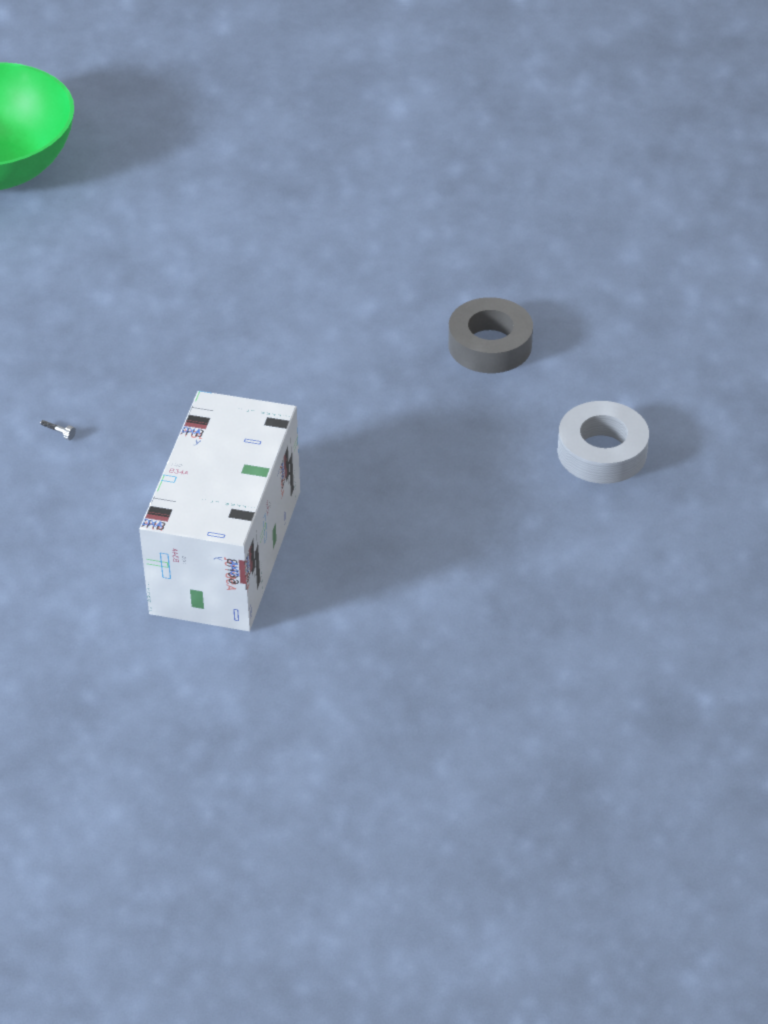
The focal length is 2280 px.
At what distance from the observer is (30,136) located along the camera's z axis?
176.4cm

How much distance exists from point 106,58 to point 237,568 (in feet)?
2.084

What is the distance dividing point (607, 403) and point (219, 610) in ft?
1.022

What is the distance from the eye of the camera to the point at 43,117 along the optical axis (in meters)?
1.761

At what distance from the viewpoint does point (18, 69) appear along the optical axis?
1.759 meters

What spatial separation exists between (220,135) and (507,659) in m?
0.574

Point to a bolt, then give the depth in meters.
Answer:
[65,431], 1.532 meters

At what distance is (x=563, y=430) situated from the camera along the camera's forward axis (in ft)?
4.972

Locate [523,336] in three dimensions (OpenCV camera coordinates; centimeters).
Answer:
(9.7, -12.2, 158.1)

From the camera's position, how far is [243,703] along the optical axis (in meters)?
1.378

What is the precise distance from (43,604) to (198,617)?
0.100 metres

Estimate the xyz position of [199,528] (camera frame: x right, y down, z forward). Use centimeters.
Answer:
(-11.1, 1.0, 137.1)

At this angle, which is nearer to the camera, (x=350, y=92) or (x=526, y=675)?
(x=526, y=675)

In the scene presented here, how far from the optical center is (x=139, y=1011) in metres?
1.229

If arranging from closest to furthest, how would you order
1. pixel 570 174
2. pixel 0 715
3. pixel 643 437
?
pixel 0 715 < pixel 643 437 < pixel 570 174

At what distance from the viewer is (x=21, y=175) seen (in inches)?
66.62

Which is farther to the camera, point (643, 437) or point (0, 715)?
point (643, 437)

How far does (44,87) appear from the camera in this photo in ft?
5.760
